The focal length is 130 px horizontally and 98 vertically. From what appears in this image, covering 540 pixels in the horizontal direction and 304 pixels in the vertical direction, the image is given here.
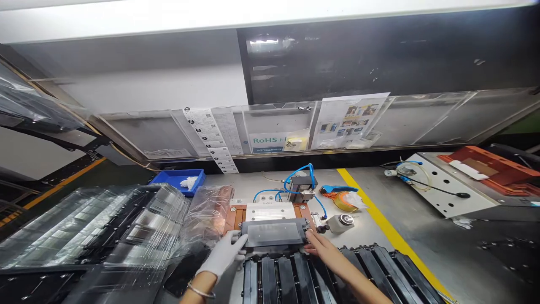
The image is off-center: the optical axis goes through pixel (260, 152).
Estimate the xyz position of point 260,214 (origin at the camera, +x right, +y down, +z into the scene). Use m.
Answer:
(-0.001, 0.284, 0.459)

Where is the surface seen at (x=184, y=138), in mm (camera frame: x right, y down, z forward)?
(-324, -80, 566)

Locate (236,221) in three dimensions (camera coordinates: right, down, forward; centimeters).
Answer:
(-8.4, 31.9, 46.9)

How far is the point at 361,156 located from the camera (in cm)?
158.2

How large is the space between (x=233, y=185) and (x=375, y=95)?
760 millimetres

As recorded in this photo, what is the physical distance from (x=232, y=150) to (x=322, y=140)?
410mm

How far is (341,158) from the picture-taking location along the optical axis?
158.0 centimetres

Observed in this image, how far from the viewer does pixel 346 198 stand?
0.561m

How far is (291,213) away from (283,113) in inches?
18.26

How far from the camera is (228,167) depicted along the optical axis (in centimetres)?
73.7

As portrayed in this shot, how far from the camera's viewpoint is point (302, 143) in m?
0.554

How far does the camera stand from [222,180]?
2.485ft

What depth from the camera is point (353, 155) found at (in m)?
1.594

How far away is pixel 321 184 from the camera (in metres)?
0.686

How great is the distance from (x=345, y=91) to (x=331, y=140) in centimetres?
23.9

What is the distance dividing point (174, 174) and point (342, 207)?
2.973 ft

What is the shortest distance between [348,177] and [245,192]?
0.569 m

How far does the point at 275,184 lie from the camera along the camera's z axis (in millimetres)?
718
